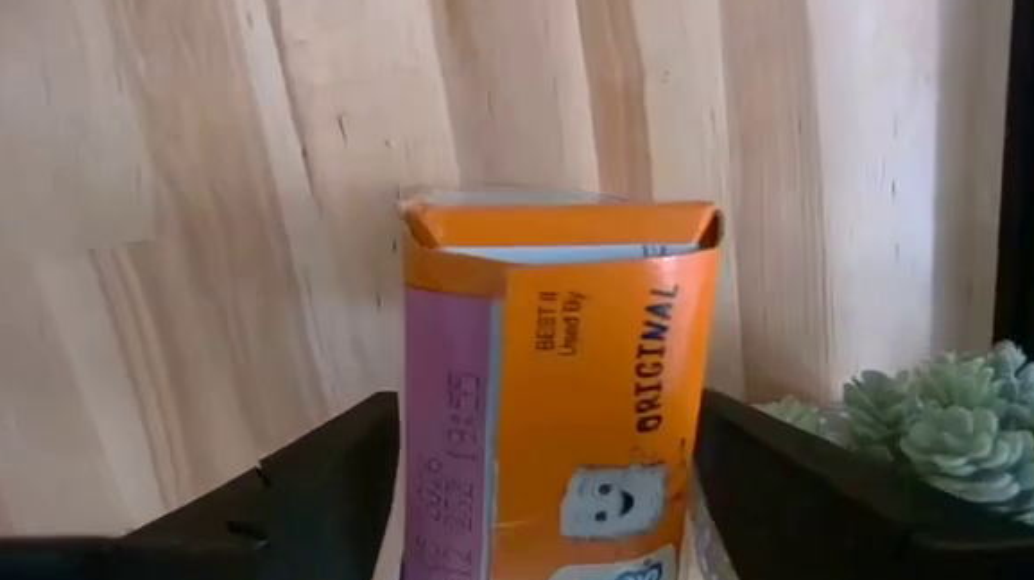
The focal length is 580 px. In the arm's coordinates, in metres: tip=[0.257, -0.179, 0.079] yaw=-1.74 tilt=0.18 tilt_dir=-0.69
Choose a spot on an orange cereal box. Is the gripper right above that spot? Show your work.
Orange cereal box: at (563, 280)
Going straight down, the gripper lands at: (554, 413)
Offset right in the picture ~ -0.007 m
Offset up in the picture ~ 0.031 m
Picture right, in the arm's axes = (cos(yaw), sin(yaw)) = (cos(-1.74), sin(-1.74)) = (-0.168, -0.986)
Picture up, in the arm's axes = (-sin(yaw), cos(yaw)) = (0.986, -0.168)
Move = offset right * picture right + offset up * picture up = -0.007 * (-0.168, -0.986) + 0.031 * (0.986, -0.168) = (0.032, 0.002) m
Target = tip + move = (0.257, -0.179) + (0.032, 0.002) = (0.289, -0.177) m
Distance to move = sqrt(0.032**2 + 0.002**2) = 0.032 m
Lined up (within 0.02 m)? 0.032 >= 0.02, so no
